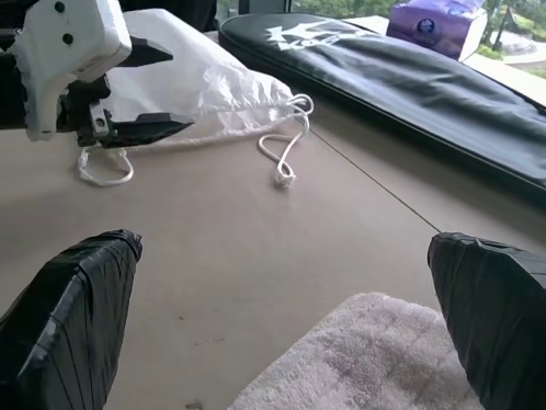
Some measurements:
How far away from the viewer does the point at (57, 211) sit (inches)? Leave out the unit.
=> 11.9
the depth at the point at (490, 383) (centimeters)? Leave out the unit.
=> 8.0
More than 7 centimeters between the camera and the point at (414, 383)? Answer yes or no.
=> yes
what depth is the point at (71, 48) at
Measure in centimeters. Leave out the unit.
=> 22.8
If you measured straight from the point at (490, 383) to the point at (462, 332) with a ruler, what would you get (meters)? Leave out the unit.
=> 0.012
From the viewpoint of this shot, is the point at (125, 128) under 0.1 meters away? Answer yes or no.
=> no
